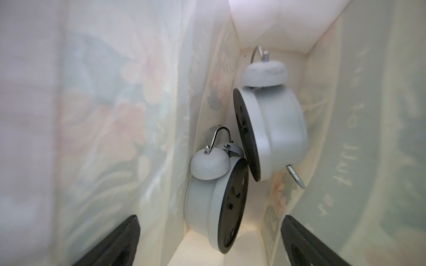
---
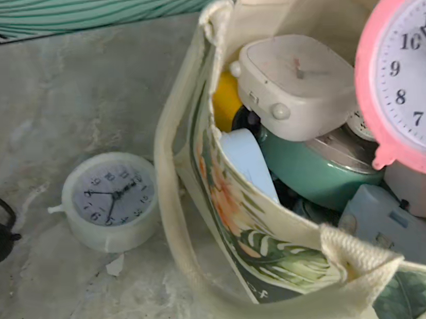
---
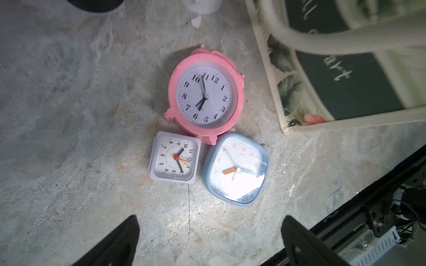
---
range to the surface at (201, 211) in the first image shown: 17.6cm
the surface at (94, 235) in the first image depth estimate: 7.2cm
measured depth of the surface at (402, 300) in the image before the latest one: 17.1cm
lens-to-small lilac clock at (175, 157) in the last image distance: 21.2cm
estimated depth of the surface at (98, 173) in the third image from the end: 6.9cm
